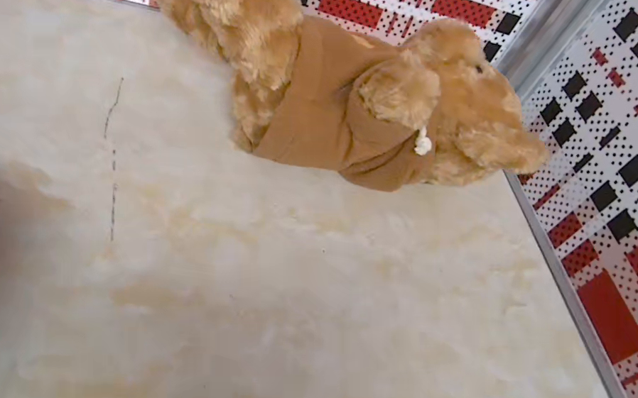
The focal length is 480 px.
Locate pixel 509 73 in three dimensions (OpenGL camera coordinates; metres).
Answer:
(0.213, 0.135, -0.576)

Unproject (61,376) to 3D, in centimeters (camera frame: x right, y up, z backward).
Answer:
(-13.8, -8.8, -24.0)

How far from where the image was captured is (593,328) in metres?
0.476

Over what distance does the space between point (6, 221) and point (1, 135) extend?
0.239ft

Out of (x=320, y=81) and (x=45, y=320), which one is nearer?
(x=45, y=320)

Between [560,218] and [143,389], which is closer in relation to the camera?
[143,389]

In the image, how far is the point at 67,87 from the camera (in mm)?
367

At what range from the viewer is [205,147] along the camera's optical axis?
0.384 m

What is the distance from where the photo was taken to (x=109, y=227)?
30.5 centimetres

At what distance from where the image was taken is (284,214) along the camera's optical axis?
1.218ft

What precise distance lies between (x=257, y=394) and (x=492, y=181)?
32.9 centimetres

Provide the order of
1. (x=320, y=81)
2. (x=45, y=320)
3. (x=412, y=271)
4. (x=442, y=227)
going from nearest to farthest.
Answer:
(x=45, y=320)
(x=320, y=81)
(x=412, y=271)
(x=442, y=227)

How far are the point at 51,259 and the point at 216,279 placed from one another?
0.104m

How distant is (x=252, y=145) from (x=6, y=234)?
178mm

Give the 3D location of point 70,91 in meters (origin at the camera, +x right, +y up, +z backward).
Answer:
(-0.204, 0.083, -0.366)

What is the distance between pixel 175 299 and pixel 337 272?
12.2 cm

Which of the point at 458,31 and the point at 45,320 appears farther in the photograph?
the point at 458,31

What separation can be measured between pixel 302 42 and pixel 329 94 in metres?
0.037

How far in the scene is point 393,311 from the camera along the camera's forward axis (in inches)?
14.05

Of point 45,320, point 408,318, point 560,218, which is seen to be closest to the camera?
point 45,320

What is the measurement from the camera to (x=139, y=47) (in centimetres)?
43.4

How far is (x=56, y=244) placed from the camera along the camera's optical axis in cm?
28.2

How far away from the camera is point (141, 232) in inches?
12.32
